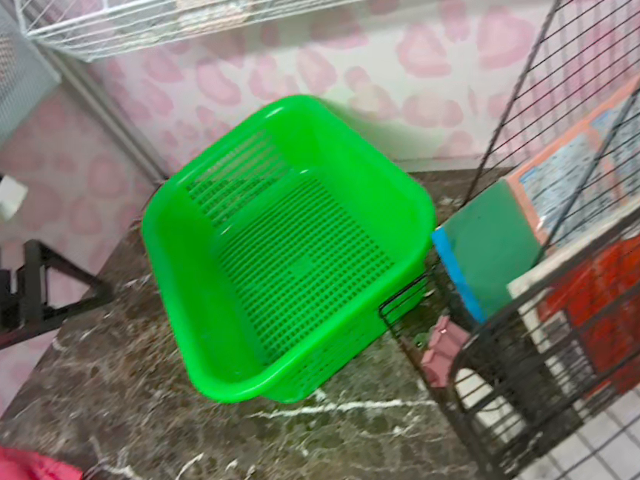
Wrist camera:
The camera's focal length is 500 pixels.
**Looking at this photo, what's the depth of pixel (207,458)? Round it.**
Roughly 0.51 m.

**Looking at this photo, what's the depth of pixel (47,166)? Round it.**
Roughly 0.82 m.

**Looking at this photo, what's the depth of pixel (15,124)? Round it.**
Roughly 0.68 m.

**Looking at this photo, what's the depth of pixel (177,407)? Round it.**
Roughly 0.57 m.

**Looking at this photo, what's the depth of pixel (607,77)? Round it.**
Roughly 0.51 m.

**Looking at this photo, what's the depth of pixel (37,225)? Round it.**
Roughly 0.81 m.

